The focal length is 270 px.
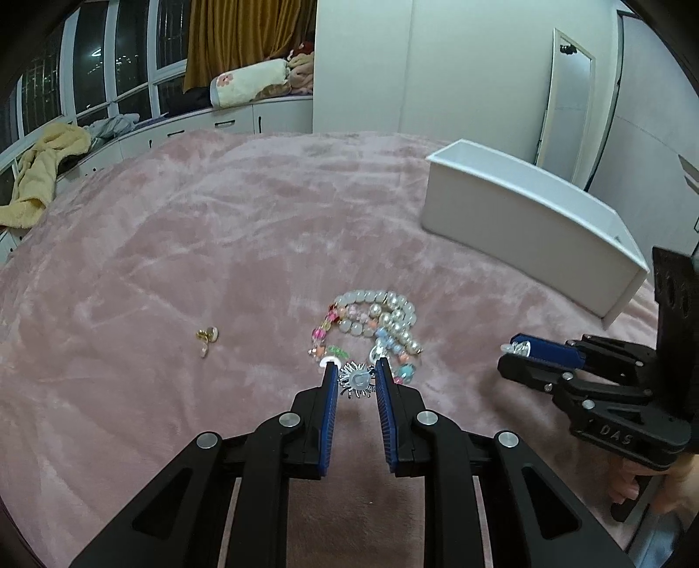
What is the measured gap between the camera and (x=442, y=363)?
20.0 cm

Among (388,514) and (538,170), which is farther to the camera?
(538,170)

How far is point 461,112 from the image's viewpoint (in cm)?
99.3

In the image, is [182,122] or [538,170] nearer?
[538,170]

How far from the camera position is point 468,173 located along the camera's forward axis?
233 millimetres

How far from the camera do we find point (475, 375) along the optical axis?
0.192m

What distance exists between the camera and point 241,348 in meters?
0.189

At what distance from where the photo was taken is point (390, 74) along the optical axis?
0.809 meters

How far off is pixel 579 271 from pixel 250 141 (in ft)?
2.240

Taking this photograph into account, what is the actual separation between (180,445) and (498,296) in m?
0.301

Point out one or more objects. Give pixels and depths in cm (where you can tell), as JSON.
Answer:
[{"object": "pink blanket", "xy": [219, 245], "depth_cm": 25.9}, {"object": "yellow towel", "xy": [39, 175]}, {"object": "small gold earring", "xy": [206, 337], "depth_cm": 19.0}, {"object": "spiky silver brooch", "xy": [357, 380], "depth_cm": 12.6}, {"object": "white open box", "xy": [529, 232], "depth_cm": 23.8}]

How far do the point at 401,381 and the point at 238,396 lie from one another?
0.116 meters

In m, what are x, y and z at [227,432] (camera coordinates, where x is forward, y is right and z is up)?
(0.144, -0.080, -0.084)

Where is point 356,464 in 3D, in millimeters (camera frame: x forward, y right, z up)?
(143, 2, -100)

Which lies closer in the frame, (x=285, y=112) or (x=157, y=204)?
(x=157, y=204)

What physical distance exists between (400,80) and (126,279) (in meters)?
1.179

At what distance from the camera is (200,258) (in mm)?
240

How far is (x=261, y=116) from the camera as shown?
1.163m
